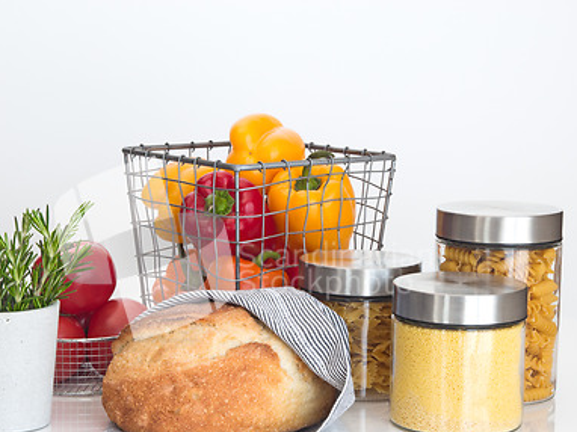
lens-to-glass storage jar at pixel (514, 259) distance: 1.4 meters.
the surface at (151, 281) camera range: 1.6 meters.
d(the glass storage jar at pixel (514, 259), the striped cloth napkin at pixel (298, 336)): 0.2 meters.
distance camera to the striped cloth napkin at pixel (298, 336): 1.3 meters.
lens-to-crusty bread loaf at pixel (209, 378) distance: 1.3 meters.
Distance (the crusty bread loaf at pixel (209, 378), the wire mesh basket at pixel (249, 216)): 0.2 meters.
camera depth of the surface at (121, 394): 1.3 meters.
